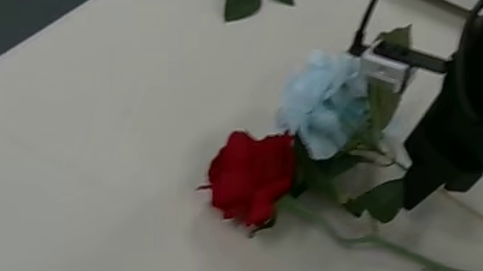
Query: On screen, is the blue flower positioned down or up compared with the red rose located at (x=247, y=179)?
Result: up
Query: For the blue flower, the stationary target, which direction must the red rose be moved horizontally in the image?
Result: right
Query: If the gripper fingers can only open to 10 centimeters, is the red rose too wide to fit between them? (yes/no)
Result: no
